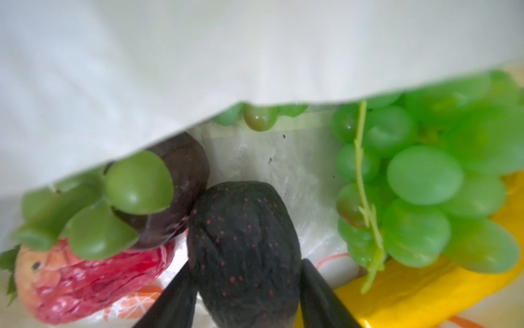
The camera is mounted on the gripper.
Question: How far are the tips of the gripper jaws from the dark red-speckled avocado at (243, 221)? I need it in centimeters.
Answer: 3.7

